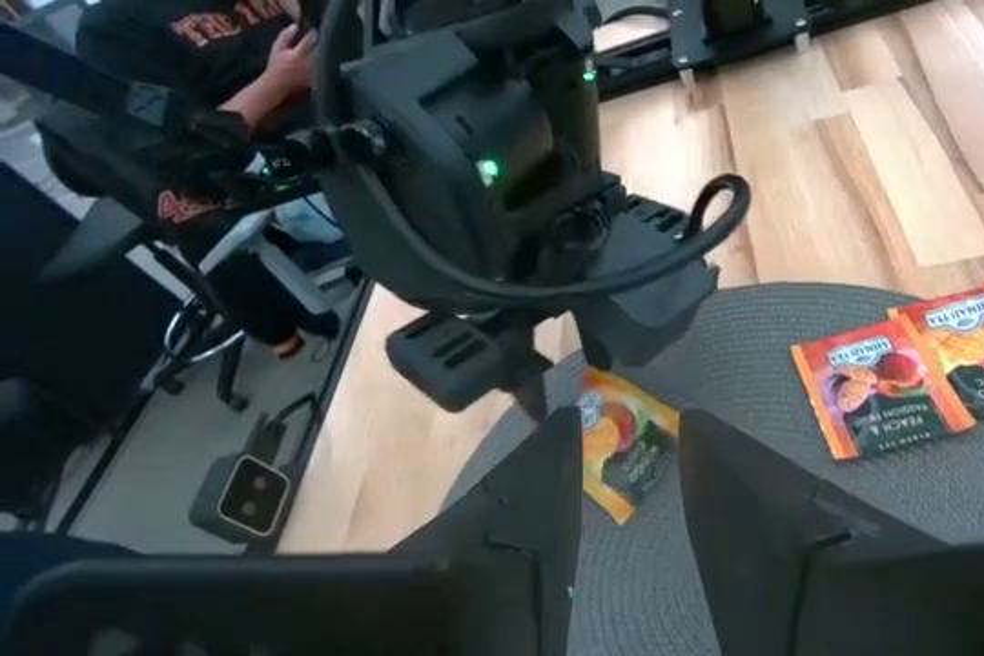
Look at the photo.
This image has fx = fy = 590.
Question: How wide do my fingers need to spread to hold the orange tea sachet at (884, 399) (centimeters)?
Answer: ~6.4 centimetres

